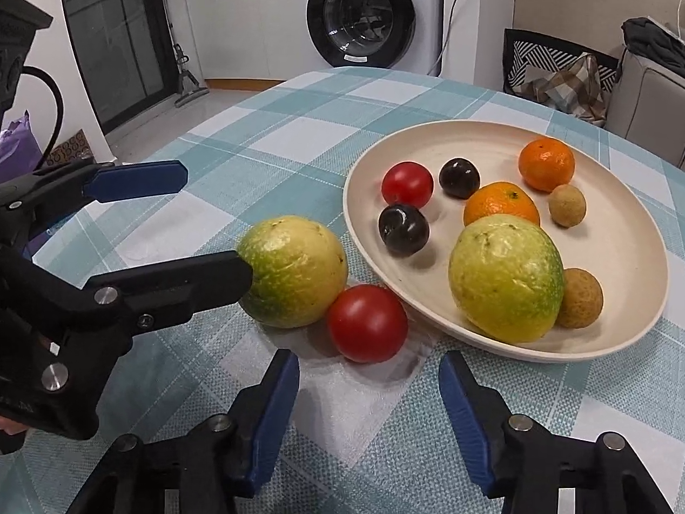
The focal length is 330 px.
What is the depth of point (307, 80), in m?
0.398
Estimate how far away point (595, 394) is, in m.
0.119
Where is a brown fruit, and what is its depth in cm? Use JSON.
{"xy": [579, 297], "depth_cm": 12.2}
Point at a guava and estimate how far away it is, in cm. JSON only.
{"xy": [293, 271], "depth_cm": 12.0}
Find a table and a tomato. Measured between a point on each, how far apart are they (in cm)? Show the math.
Table: pixel (405, 471), depth ≈ 10.9 cm
Tomato: pixel (367, 322), depth ≈ 12.3 cm
Gap in the image plane ≈ 5.8 cm
Depth gap = 12.3 - 10.9 = 1.4 cm
Straight-line distance = √(gap in the image plane² + depth gap²) = √(5.8² + 1.4²) = 6.0 cm
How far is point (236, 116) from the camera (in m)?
0.331
